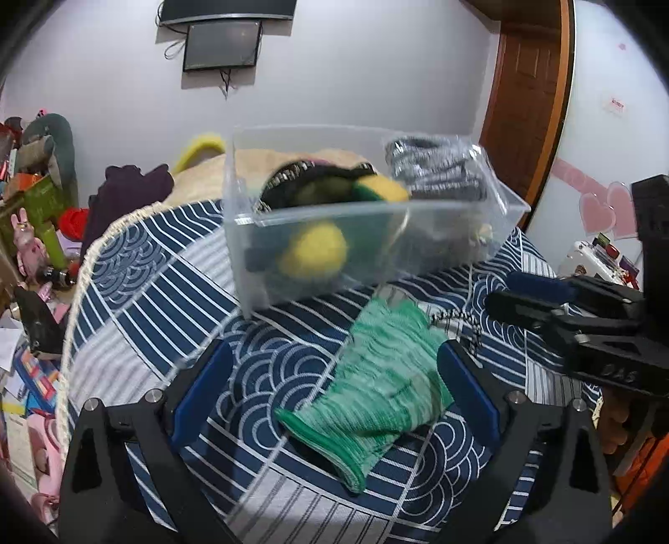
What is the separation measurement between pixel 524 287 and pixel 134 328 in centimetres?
28.6

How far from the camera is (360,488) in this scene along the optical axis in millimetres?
92

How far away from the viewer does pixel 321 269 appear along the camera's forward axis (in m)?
0.154

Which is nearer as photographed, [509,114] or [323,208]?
[323,208]

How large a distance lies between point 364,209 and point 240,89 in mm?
1467

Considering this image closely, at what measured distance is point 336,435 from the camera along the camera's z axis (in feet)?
0.338

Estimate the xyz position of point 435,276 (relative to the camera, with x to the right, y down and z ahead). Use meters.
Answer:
(0.086, 0.005, 0.208)

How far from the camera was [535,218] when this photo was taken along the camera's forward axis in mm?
1050

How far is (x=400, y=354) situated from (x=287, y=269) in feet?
0.256

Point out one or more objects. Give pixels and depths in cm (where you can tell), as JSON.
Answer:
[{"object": "green knit glove", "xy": [385, 376], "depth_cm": 12.1}, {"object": "wooden door", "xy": [527, 104], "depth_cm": 125.4}, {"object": "dark garment", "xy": [125, 193], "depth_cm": 49.0}, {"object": "blue-and-white patterned bed", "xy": [151, 268], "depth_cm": 16.9}, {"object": "clear plastic bin", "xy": [512, 199]}, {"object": "yellow ball", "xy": [314, 250], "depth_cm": 13.9}]

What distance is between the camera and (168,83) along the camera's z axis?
0.876 m

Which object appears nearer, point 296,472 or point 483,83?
point 296,472

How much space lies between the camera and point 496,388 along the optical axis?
0.069 m

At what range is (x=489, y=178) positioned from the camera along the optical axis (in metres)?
0.156

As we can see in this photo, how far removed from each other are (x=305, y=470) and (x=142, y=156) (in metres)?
1.643

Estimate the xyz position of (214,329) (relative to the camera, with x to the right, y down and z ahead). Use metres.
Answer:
(-0.076, 0.037, 0.147)

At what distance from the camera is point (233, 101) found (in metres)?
1.123
